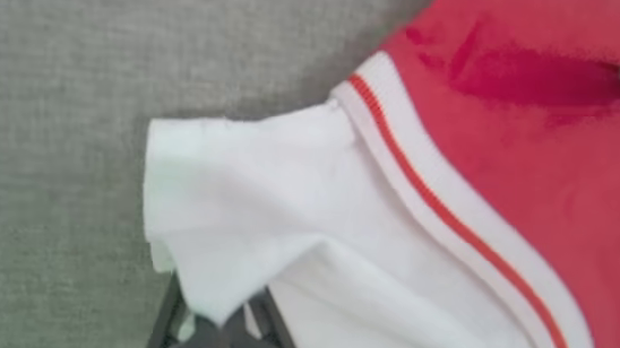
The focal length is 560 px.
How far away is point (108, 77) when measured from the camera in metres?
0.131

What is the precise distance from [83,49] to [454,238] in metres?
0.105

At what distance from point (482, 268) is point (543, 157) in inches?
1.65

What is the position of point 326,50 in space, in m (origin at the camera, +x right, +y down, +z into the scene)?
(0.004, -0.034, 0.156)

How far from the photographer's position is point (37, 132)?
0.405 ft

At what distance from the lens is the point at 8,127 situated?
12.0 centimetres

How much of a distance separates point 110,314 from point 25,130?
5.0 cm

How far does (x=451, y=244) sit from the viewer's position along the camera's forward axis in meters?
0.151

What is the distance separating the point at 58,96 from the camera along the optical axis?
125 millimetres

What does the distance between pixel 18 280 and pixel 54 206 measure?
0.019 m

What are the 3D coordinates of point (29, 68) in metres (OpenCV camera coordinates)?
(-0.065, -0.025, 0.122)

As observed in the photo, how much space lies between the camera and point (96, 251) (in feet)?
0.426

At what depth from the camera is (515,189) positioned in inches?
6.38

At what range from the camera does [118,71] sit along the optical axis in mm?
132

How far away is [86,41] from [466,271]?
0.373 ft

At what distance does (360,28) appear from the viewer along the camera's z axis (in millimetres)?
160

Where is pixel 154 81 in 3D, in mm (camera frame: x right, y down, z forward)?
(-39, -23, 136)
